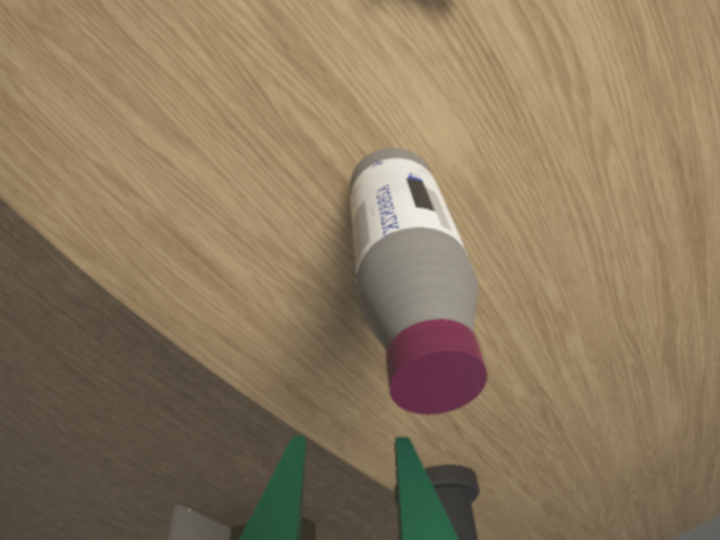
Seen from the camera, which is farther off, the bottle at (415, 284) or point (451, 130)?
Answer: Point (451, 130).
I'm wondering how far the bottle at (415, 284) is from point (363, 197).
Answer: Approx. 0.067 metres.
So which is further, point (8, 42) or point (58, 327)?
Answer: Point (58, 327).
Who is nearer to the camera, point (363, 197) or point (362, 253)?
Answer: Point (362, 253).
